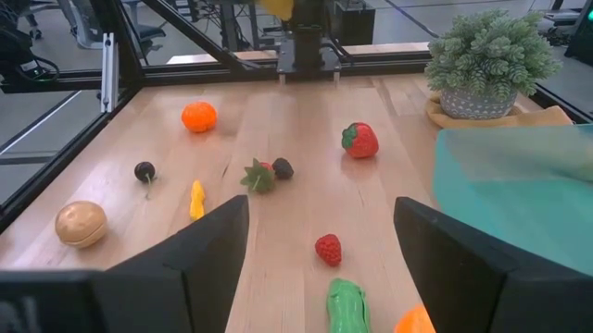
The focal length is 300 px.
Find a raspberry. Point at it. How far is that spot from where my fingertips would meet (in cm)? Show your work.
Where the fingertips would meet: pixel (325, 216), depth ≈ 10.9 cm
Raspberry: pixel (328, 249), depth ≈ 26.7 cm
Ahead = object depth - fingertip depth = 26.7 - 10.9 = 15.8 cm
Right of the fingertips ≈ 1.8 cm
Down from the fingertips ≈ 5.7 cm
Distance = √(ahead² + right² + down²) = √(15.8² + 1.8² + 5.7²) = 16.9 cm
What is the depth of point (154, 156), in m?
0.421
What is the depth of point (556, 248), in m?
0.273
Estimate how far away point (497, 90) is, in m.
0.359
